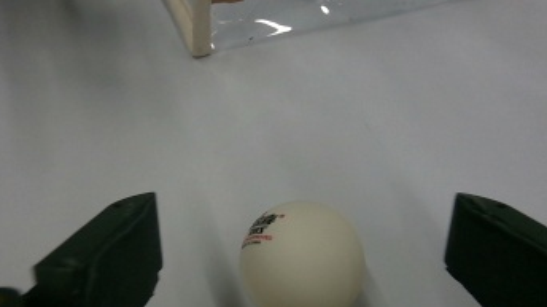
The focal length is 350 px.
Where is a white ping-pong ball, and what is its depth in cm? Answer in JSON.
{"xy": [301, 263], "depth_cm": 9.5}
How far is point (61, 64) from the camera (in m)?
0.179
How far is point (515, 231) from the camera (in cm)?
7.3
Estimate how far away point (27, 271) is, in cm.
12.5
